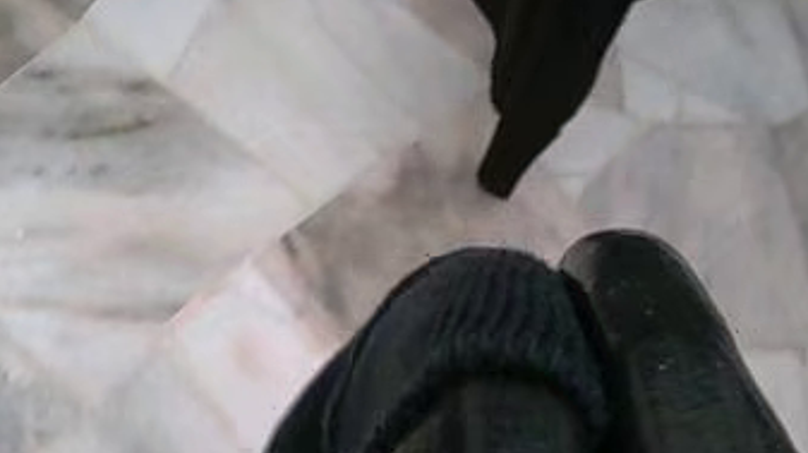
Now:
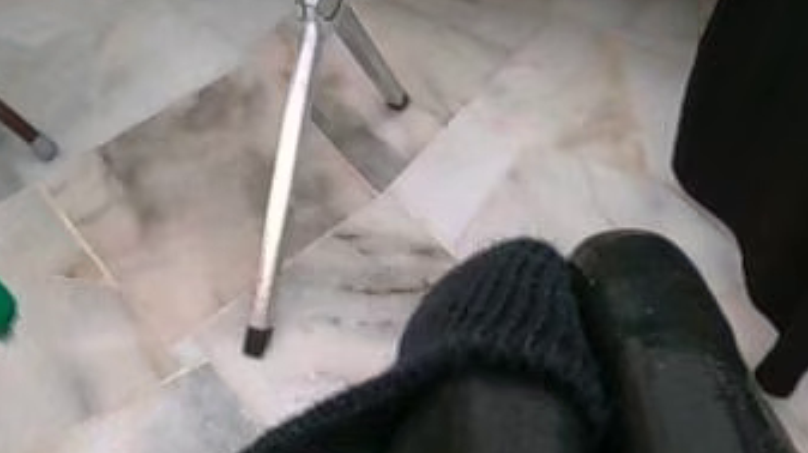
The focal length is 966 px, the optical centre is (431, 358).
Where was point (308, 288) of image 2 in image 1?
[1, 138]
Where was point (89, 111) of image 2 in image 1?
out of view
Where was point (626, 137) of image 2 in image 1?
out of view
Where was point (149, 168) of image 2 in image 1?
out of view
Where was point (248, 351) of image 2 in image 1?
out of view
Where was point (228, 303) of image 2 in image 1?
out of view
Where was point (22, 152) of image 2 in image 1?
out of view
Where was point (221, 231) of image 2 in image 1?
out of view
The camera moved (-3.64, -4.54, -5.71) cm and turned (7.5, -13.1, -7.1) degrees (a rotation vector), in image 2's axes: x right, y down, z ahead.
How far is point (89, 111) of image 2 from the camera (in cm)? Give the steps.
Same point in image 1: out of view, so can't triangulate
Depth ≈ 123.8 cm
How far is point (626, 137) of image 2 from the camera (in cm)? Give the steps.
Same point in image 1: out of view, so can't triangulate
Depth ≈ 129.9 cm
